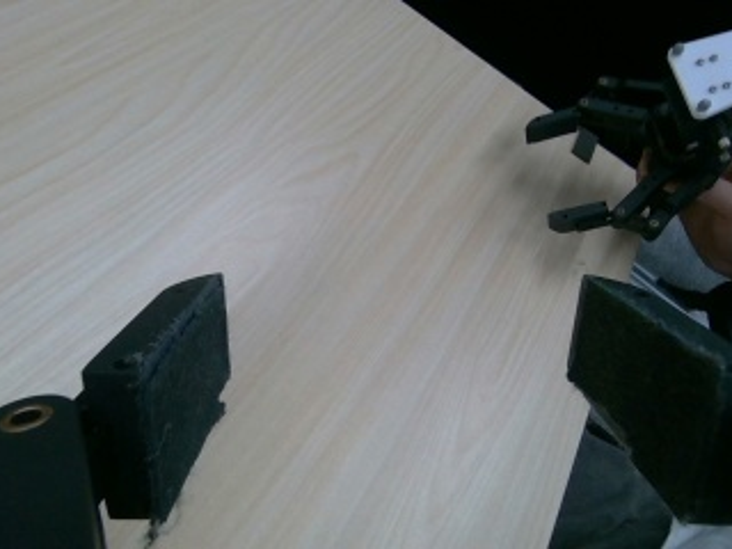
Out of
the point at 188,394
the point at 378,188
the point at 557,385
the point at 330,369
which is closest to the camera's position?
the point at 188,394

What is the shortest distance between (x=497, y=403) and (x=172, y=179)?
9.78 inches

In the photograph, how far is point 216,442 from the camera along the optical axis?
0.25m

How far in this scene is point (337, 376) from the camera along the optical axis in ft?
0.94

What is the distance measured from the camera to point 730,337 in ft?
1.33

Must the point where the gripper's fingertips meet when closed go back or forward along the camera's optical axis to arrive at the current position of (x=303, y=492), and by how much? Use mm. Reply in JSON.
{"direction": "forward", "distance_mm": 136}

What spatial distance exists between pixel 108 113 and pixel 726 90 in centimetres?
38.4

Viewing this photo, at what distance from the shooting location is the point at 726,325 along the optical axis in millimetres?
414

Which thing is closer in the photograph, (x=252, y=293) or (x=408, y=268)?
(x=252, y=293)

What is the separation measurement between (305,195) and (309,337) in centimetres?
10.4

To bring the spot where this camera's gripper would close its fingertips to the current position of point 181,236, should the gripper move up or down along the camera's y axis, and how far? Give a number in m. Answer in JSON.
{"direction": "up", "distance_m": 0.030}

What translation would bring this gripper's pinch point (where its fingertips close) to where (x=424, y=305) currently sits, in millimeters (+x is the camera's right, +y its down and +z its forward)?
(31, 13, 217)

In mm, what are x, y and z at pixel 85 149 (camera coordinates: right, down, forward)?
(-172, -77, 300)

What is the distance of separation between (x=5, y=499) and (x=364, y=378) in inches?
9.71

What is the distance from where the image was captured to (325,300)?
1.006ft

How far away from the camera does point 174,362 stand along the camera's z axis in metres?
0.07

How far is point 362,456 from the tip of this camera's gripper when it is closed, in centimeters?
18.0

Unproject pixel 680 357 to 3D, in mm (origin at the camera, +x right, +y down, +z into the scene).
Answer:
(45, 12, 72)

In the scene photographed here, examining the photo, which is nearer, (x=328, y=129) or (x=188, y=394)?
(x=188, y=394)

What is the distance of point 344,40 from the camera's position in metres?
0.44

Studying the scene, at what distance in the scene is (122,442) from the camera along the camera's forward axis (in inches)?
2.58

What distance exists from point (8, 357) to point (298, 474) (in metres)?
0.15

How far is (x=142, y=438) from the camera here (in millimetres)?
65

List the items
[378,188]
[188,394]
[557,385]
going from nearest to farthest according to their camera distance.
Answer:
[188,394] < [557,385] < [378,188]

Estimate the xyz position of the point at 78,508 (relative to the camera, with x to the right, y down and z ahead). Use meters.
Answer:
(-0.029, 0.023, 0.049)

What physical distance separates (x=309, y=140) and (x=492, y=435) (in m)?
0.24

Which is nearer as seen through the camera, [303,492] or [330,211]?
[303,492]
